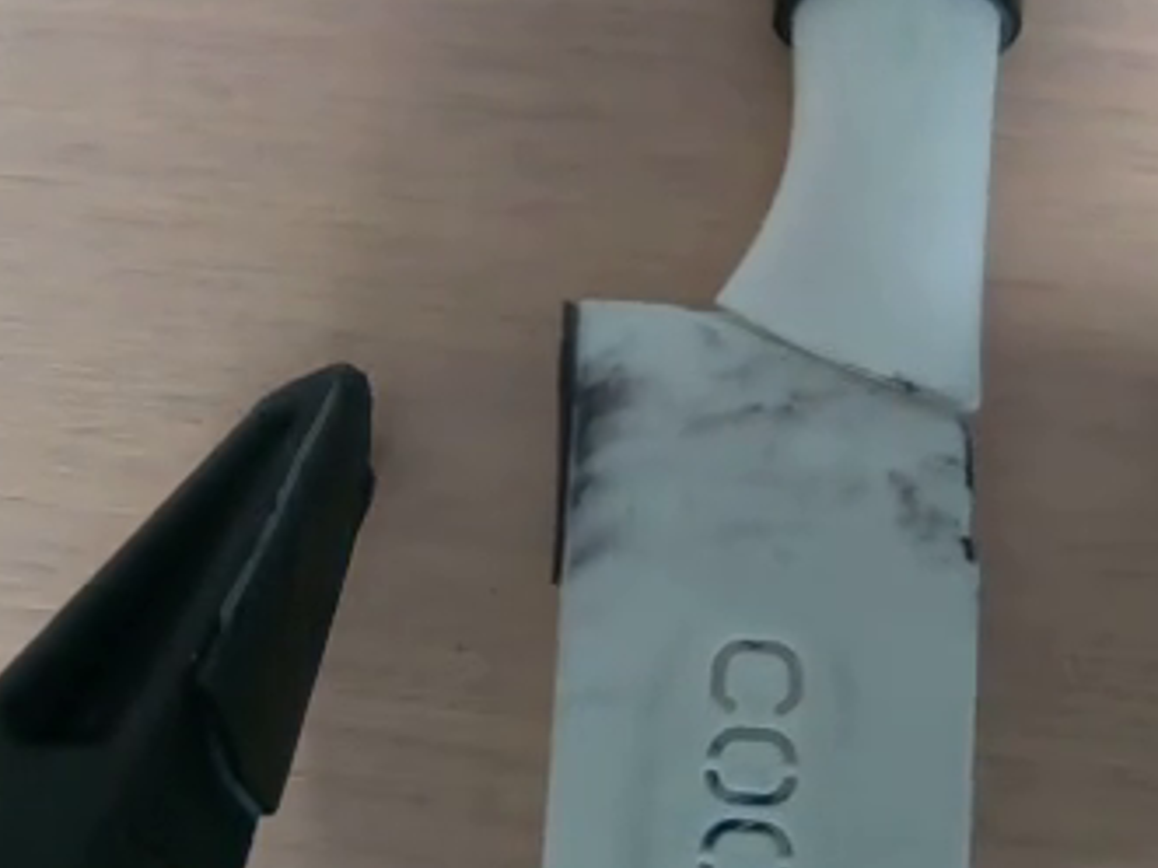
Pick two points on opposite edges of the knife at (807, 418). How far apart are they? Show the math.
Real span: about 4.2 cm
Endpoints: (562, 404), (974, 429)
Apparent span = sqrt((974 - 562)^2 + (429 - 404)^2) = 413 px
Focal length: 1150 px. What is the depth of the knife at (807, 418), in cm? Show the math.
Depth = focal length * real span / apparent span = 1150 * 4.2 / 413 = 11.7 cm
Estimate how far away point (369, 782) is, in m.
0.124
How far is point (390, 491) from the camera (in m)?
0.132
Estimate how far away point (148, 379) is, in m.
0.136
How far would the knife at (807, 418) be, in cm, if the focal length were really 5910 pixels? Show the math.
Depth = focal length * real span / apparent span = 5910 * 4.2 / 413 = 60.1 cm
